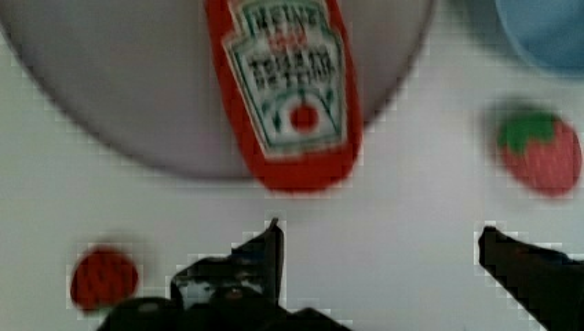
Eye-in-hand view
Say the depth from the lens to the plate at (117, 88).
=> 26.4 centimeters
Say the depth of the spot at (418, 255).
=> 26.1 centimeters
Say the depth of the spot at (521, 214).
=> 26.4 centimeters
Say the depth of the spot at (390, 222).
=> 26.6 centimeters
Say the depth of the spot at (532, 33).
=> 27.3 centimeters
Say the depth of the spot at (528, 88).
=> 27.7 centimeters
